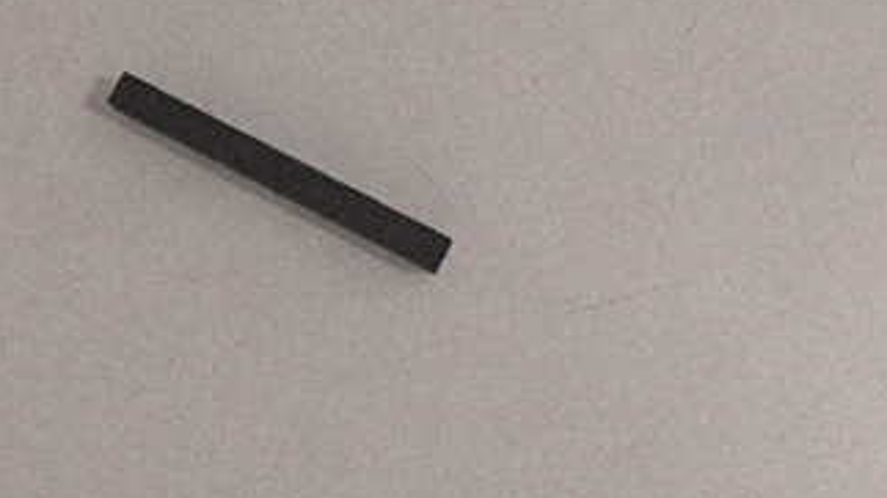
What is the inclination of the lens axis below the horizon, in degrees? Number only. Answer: 83
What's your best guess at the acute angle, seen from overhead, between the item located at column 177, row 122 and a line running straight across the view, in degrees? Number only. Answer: 27
